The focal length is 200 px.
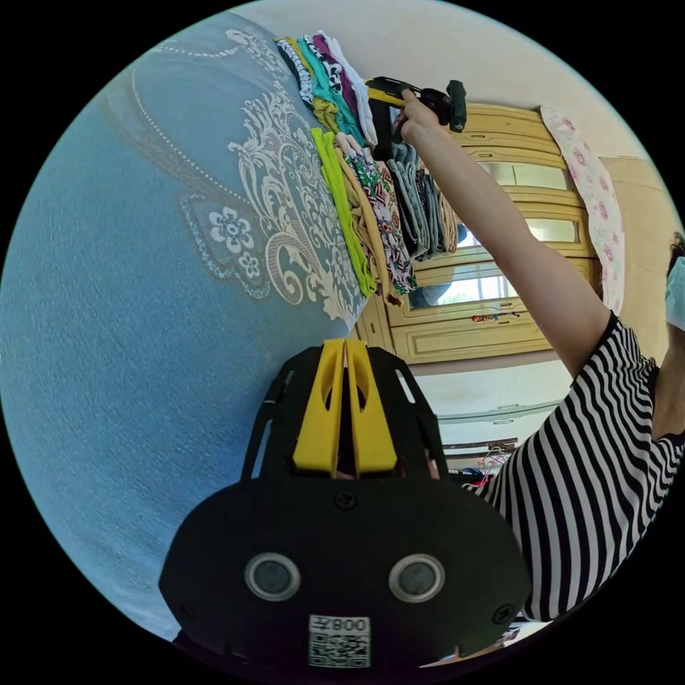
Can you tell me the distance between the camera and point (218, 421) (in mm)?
101

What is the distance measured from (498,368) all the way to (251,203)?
177.7 centimetres

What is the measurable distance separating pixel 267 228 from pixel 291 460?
7.61 inches

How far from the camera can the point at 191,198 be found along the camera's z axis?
9.0 centimetres

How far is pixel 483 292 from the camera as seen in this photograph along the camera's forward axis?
1167 mm

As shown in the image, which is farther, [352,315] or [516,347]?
[516,347]

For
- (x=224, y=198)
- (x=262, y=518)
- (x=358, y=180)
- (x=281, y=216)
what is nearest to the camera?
(x=262, y=518)

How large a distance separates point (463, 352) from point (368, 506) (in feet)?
5.36

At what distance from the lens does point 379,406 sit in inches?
3.18

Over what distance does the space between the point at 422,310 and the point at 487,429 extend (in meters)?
1.44

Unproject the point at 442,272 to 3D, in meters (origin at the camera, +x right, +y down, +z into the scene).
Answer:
(0.657, -0.514, 1.216)

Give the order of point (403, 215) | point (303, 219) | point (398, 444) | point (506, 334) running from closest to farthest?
point (398, 444)
point (303, 219)
point (403, 215)
point (506, 334)

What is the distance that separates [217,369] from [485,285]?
5.031ft

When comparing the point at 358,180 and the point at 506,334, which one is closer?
the point at 358,180

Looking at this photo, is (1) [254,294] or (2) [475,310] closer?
(1) [254,294]

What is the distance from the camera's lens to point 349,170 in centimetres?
28.9

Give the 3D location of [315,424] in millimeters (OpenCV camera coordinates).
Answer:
(-12, 30, 74)

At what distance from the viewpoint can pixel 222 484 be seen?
92mm

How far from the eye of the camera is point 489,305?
1177 millimetres

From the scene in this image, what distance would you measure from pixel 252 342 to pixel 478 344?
161.1 centimetres

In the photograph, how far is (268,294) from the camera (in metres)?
0.16

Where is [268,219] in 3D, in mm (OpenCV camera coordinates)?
(-76, -127, 166)

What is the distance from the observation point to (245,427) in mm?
118
